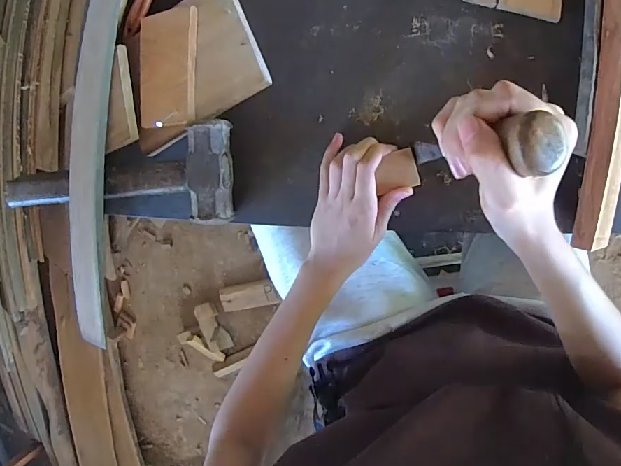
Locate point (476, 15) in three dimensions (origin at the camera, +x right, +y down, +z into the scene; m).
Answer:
(0.169, -0.230, 0.385)

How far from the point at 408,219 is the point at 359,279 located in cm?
31.8

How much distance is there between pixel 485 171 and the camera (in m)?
0.20

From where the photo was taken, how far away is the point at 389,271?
499 mm

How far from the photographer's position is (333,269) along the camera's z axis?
0.43 m

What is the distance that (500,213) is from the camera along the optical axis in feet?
0.69

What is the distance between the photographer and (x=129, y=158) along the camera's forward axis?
454mm

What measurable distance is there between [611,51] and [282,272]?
43.4cm

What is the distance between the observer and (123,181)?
1.500 feet

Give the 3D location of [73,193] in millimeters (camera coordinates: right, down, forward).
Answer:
(-285, -39, 453)

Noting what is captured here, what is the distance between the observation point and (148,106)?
44.4 centimetres

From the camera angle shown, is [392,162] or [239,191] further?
[239,191]

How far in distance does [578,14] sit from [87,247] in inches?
23.83

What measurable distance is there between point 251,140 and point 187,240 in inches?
36.66

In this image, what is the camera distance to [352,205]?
1.339 feet

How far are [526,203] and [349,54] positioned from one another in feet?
0.93

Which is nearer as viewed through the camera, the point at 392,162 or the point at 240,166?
the point at 392,162

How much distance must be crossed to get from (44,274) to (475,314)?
1.57 m

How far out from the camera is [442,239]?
74.8 centimetres

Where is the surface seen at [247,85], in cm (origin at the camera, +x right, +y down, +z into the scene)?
(-7.2, -15.5, 43.9)
